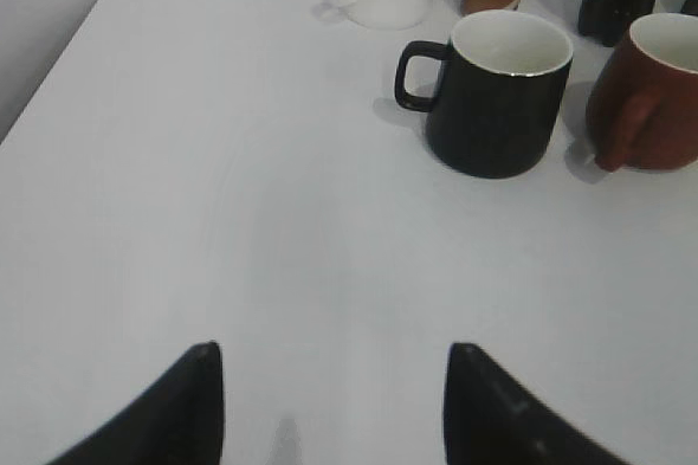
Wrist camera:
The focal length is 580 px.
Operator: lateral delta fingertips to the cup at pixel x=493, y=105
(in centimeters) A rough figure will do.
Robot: That's 11 centimeters to the right.
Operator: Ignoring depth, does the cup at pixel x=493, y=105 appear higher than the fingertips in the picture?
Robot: Yes.
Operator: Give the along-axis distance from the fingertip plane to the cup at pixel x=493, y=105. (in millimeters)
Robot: That'd be 282 millimeters.
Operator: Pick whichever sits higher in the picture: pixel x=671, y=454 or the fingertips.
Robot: In the picture, the fingertips appear higher than pixel x=671, y=454.
